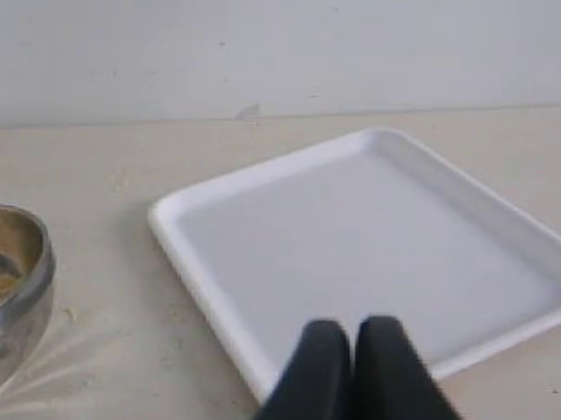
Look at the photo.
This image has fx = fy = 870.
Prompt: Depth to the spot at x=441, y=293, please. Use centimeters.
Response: 48.1 cm.

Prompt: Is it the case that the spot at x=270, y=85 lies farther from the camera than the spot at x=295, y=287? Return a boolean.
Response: True

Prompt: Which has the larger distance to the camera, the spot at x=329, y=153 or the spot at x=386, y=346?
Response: The spot at x=329, y=153.

